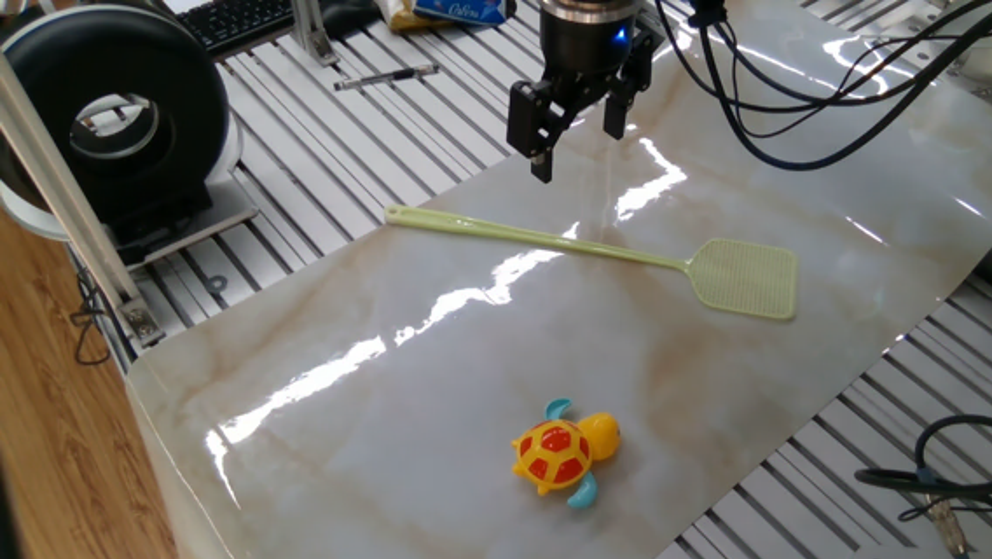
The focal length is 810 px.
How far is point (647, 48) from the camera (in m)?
0.695
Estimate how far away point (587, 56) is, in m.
0.622
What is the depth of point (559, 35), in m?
0.617
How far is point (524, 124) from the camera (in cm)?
65.4
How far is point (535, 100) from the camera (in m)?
0.636
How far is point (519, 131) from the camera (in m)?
0.677
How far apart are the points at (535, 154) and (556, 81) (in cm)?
7.2
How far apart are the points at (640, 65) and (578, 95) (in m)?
0.083
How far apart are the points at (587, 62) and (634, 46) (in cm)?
8.9
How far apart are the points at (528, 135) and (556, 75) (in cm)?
5.2
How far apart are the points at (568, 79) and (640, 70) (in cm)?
9.2
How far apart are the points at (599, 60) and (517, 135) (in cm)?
9.4
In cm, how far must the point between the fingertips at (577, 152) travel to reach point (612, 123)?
4.5
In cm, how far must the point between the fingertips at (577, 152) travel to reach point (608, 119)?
4.5
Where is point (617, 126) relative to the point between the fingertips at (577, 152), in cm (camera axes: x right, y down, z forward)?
3.7, -2.5, 0.5
